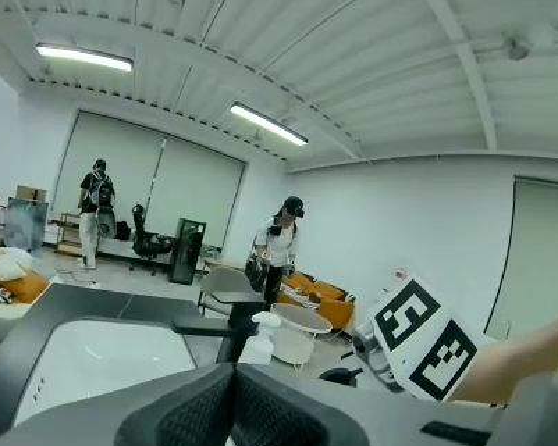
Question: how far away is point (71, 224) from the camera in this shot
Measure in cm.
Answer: Roughly 262.9 cm from the viewpoint.

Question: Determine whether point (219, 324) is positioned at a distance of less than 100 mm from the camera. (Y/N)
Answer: N

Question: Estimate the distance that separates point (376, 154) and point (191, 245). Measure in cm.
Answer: Roughly 331.6 cm in a straight line.

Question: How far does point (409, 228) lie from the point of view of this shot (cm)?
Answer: Around 285.8 cm.

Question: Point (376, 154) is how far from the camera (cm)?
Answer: About 338.1 cm.

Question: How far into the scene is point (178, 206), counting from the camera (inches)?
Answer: That's 154.7 in.

